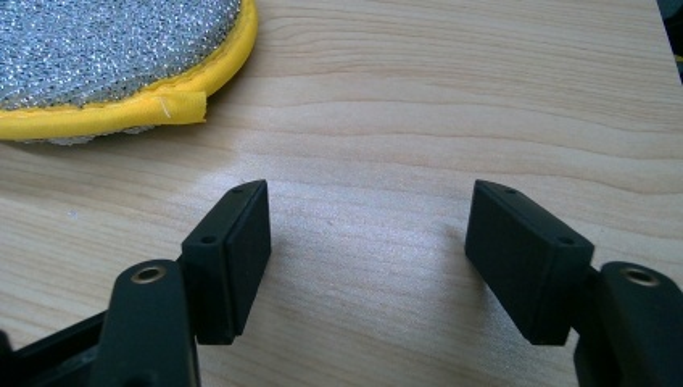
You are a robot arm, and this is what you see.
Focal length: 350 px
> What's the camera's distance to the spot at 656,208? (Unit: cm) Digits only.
11.5
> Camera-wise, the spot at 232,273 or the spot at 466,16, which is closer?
spot at 232,273
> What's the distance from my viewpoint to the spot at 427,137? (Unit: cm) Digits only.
12.8
